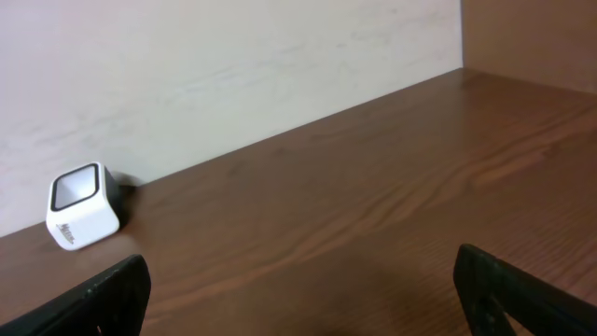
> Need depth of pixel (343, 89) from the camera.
approx. 23.1 inches
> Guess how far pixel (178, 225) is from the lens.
approx. 17.2 inches
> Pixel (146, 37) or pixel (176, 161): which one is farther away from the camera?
pixel (176, 161)
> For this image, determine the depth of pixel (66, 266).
approx. 16.6 inches
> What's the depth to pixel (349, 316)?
approx. 10.0 inches
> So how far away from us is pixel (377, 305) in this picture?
approx. 10.1 inches
